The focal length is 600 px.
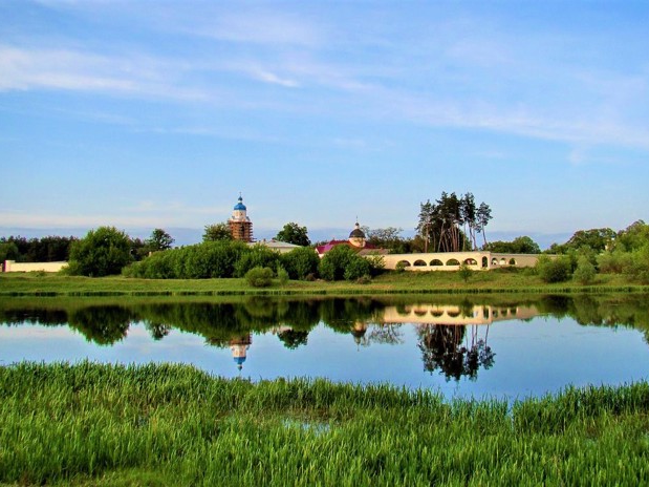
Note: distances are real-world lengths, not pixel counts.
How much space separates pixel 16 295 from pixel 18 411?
51221 millimetres

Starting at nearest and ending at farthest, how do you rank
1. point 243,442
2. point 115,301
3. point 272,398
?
point 243,442 → point 272,398 → point 115,301

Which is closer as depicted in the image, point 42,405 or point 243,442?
point 243,442

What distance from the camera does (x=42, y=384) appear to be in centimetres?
1307

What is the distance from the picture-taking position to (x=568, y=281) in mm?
58159

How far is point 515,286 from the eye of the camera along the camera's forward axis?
5801cm

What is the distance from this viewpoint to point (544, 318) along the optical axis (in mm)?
31504

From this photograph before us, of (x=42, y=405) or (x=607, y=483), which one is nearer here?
(x=607, y=483)

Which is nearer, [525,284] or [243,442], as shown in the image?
[243,442]

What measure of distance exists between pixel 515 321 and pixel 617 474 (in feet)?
82.5

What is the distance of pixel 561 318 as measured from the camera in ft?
102

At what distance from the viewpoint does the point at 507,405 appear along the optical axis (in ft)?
37.9

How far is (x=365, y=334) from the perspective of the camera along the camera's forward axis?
87.4 feet

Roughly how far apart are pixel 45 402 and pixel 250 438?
15.3 ft

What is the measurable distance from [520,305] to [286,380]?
29.6 m

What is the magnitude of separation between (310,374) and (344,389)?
14.6 ft

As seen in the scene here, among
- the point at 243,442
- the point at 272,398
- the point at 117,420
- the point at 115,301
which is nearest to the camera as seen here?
the point at 243,442

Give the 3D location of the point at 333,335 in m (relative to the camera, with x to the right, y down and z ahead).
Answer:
(0.41, 4.00, 26.31)

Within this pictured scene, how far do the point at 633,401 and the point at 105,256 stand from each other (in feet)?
231

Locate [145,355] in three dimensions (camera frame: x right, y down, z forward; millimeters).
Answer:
(-6339, 3952, 21425)

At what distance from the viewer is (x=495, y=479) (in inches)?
264

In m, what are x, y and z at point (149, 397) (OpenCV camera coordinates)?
(-3.48, 3.06, 12.06)

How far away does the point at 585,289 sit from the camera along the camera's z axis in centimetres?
5295
